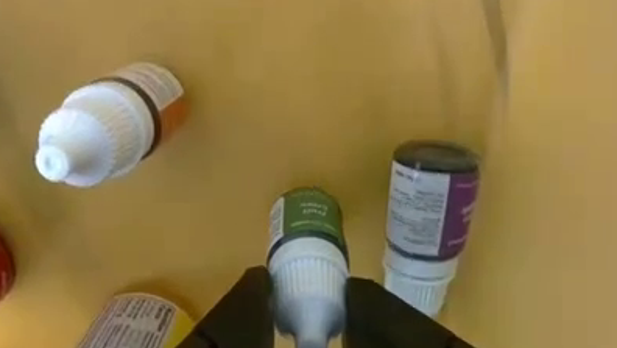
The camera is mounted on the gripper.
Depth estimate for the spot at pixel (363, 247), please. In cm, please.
13.5 cm.
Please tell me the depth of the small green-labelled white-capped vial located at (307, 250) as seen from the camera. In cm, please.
10.1 cm.
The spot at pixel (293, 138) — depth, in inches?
4.9 in.
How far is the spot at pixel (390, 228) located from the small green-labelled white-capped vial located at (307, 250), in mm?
25 mm.
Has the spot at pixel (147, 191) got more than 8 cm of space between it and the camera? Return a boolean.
True
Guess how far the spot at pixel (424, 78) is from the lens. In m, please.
0.118 m.
